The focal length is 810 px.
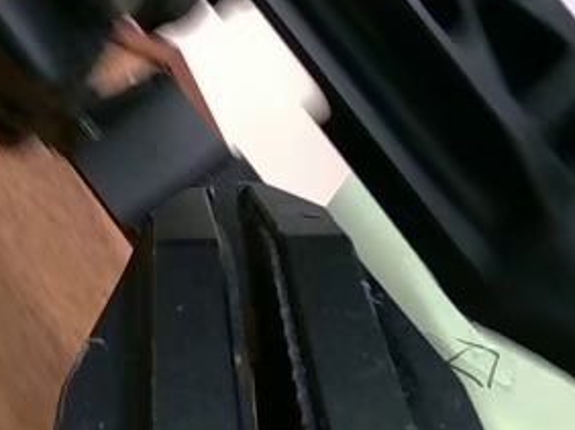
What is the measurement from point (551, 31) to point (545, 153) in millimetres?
17

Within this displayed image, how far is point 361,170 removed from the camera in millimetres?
94

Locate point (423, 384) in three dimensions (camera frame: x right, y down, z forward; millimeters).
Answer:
(11, 14, 69)

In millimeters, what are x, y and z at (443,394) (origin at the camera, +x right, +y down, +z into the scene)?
(12, 14, 69)

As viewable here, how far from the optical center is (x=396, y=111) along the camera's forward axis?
0.091 metres

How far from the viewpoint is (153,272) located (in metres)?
0.072

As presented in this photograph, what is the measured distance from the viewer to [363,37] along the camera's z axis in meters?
0.090

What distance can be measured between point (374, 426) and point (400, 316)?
13 mm

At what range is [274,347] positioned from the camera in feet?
0.244

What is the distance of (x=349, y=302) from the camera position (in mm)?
73

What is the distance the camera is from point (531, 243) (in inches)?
3.57

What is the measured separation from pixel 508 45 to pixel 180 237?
0.047m

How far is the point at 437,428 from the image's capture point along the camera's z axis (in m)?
0.066

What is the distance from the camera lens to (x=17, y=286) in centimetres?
18.8

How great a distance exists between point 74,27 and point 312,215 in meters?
0.040

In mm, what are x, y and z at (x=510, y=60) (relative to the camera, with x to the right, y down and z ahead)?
(26, -18, 98)
